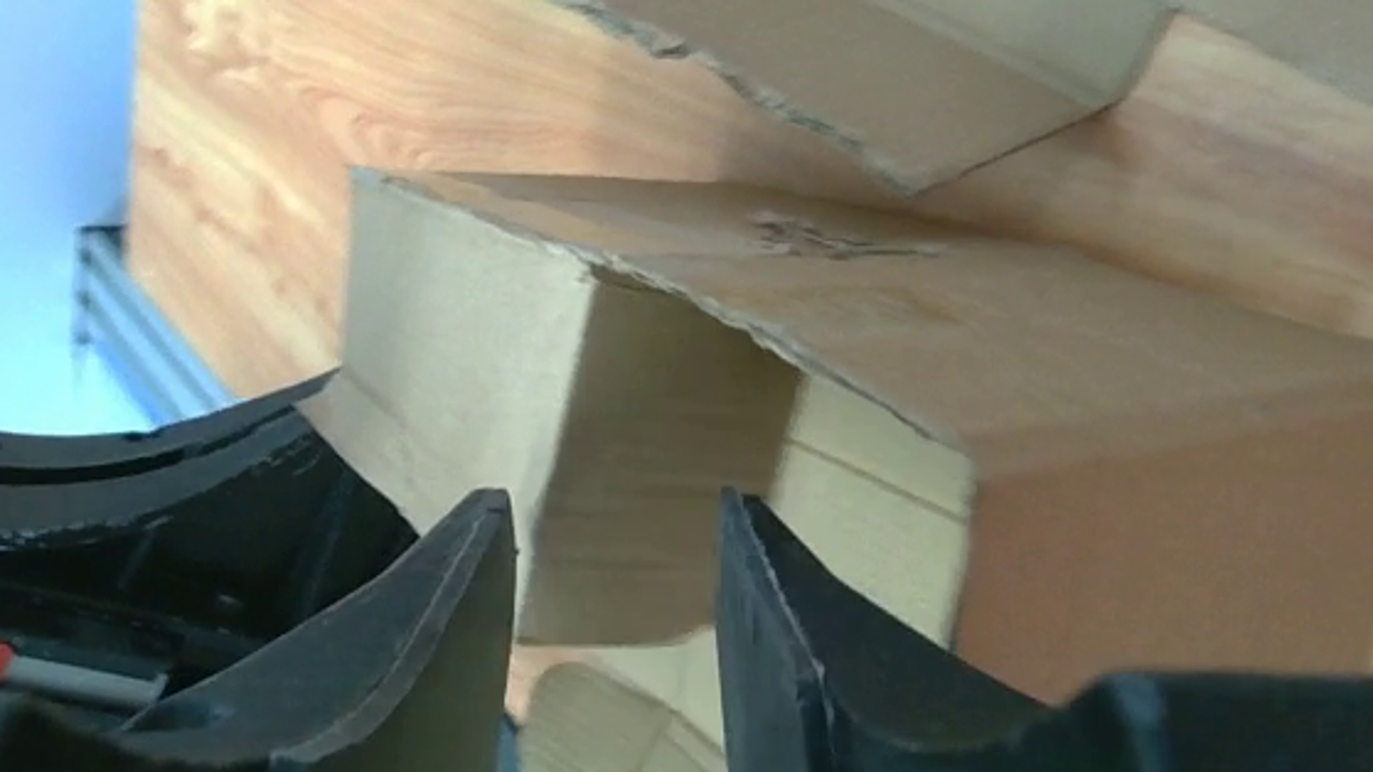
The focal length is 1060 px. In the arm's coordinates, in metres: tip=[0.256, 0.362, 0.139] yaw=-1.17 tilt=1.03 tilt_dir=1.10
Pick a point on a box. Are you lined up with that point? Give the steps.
Box: at (1081, 458)
Where the gripper would land if lowered vertically: (631, 503)
Error right in the image ≈ 0.057 m
Error up in the image ≈ 0.013 m
Image right, in the arm's axes = (cos(yaw), sin(yaw)) = (cos(-1.17), sin(-1.17)) = (0.390, -0.921)
Image up, in the arm's axes = (-sin(yaw), cos(yaw)) = (0.921, 0.390)
Move = error right * image right + error up * image up = 0.057 * (0.390, -0.921) + 0.013 * (0.921, 0.390) = (0.034, -0.047) m
New position = tip + move = (0.256, 0.362) + (0.034, -0.047) = (0.290, 0.315) m
Length of the move = sqrt(0.034^2 + (-0.047)^2) = 0.058 m
Lined up (within 0.02 m)? 0.058 >= 0.02, so no
